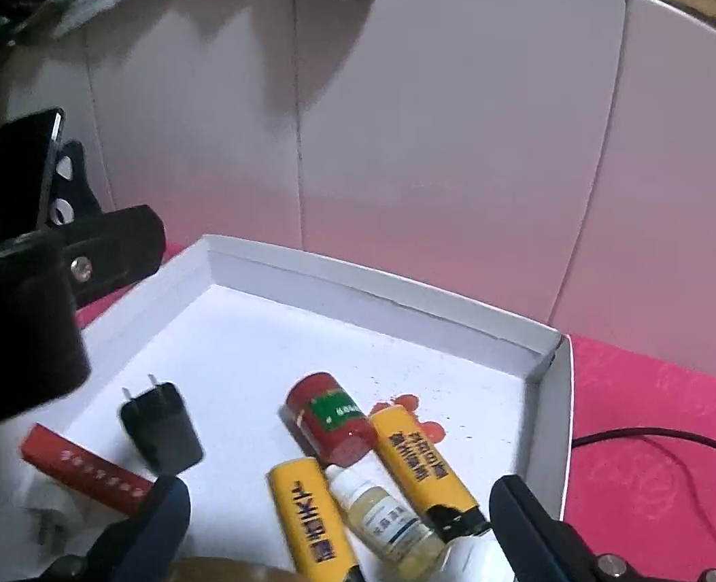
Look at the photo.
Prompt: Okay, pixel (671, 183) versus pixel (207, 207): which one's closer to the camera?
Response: The nearer one is pixel (671, 183).

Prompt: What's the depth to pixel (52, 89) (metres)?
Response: Depth: 0.29 metres.

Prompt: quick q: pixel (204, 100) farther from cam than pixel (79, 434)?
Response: yes

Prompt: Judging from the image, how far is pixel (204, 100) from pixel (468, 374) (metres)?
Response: Roughly 0.26 metres.

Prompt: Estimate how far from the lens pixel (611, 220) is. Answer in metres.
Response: 0.24 metres from the camera.

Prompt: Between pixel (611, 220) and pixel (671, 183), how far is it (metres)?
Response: Straight line: 0.05 metres.

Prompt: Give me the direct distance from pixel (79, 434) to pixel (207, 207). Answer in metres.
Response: Around 0.20 metres.

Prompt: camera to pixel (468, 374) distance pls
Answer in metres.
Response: Approximately 0.24 metres.

